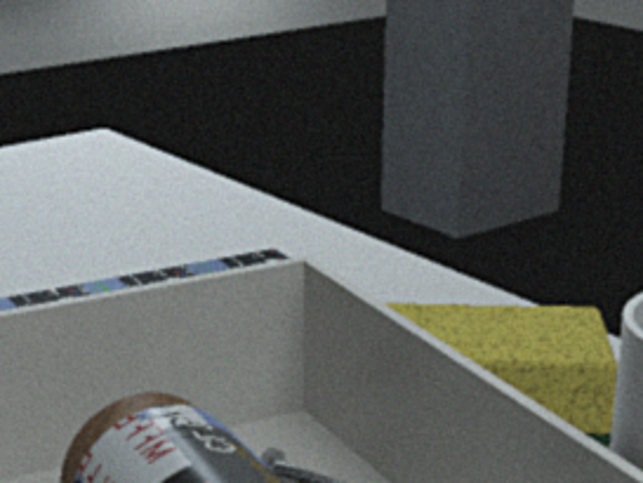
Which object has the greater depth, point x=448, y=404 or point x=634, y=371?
point x=448, y=404
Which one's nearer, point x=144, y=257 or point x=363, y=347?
point x=363, y=347
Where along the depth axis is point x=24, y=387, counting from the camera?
22.5 in
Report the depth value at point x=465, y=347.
24.3 in
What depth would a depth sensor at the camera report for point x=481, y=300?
30.6 in
